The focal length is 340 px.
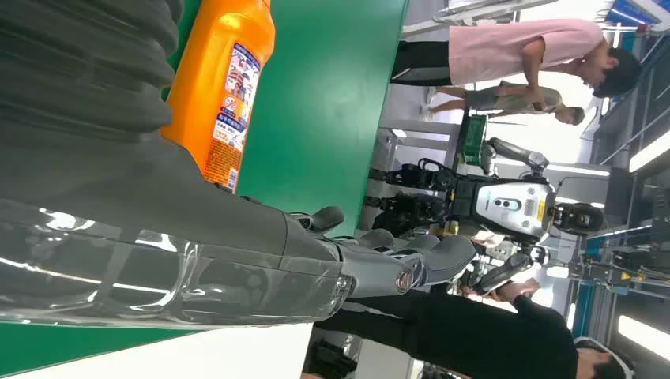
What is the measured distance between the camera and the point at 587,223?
5.893 ft

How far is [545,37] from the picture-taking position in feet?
5.254

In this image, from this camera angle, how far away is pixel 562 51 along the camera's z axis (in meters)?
1.611

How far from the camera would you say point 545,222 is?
1.600 m

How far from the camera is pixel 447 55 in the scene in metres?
1.764

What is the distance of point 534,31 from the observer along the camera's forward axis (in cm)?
161.9

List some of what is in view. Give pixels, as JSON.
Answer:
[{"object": "bottle", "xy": [224, 88]}]

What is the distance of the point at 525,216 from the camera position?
1.605 meters

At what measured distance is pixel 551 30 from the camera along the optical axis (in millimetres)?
1596
